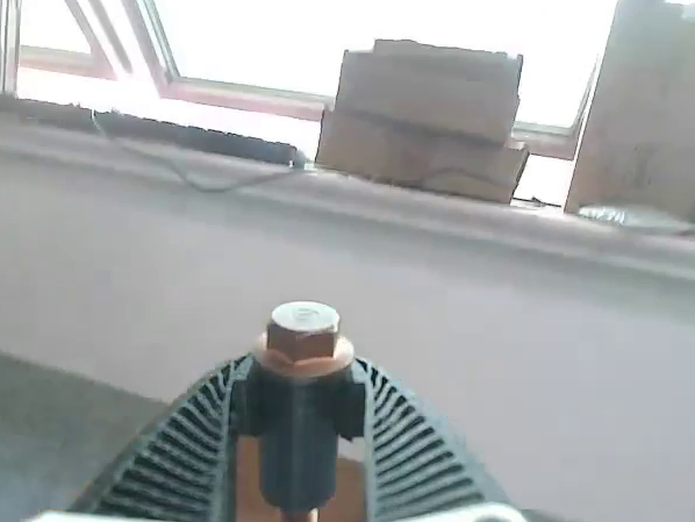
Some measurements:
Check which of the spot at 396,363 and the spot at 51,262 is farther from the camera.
The spot at 51,262
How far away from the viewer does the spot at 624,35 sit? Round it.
0.39 m
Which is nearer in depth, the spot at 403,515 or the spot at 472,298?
The spot at 403,515
